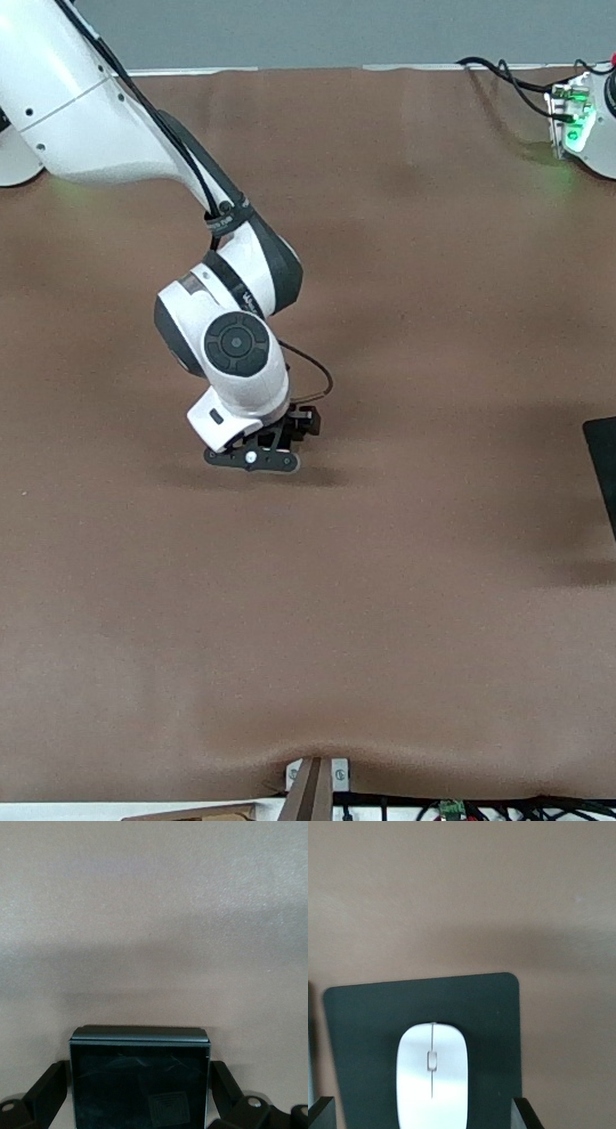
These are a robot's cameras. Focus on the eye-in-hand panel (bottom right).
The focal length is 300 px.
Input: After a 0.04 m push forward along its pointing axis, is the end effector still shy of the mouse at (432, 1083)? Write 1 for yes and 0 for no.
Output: 1
